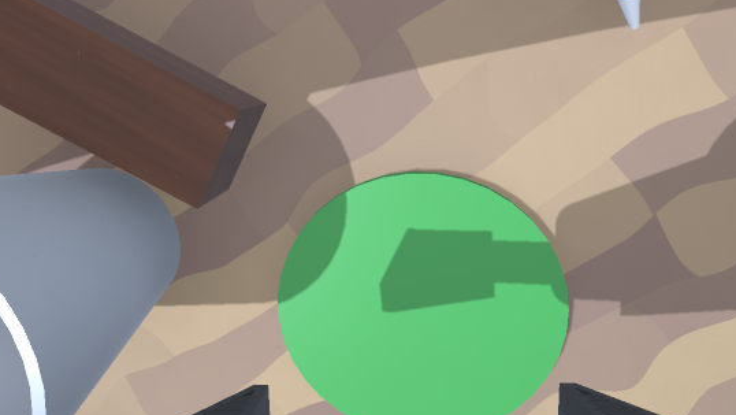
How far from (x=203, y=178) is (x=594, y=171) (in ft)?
0.391

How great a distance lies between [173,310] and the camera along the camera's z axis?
189mm

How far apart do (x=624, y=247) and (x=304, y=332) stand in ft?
0.363

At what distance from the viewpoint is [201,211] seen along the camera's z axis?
0.582 ft

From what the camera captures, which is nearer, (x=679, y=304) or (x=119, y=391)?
(x=679, y=304)

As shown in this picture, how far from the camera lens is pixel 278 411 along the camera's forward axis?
0.196 metres

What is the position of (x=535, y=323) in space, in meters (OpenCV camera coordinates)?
(0.056, 0.039, 0.172)

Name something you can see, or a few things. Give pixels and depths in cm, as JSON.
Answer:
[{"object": "coaster", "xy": [423, 304], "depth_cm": 17.4}, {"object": "block", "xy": [86, 80], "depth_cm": 14.2}, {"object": "cup", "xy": [47, 286], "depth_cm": 10.6}]

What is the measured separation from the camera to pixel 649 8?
148mm

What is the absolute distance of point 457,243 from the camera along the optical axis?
6.59 inches

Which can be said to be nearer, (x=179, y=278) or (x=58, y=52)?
(x=58, y=52)

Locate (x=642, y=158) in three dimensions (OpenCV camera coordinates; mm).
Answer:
(84, -15, 159)

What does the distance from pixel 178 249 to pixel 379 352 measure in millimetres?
80

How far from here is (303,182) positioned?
0.561ft

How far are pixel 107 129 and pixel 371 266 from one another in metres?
0.092

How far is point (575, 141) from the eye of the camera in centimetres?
16.0

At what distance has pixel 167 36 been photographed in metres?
0.163
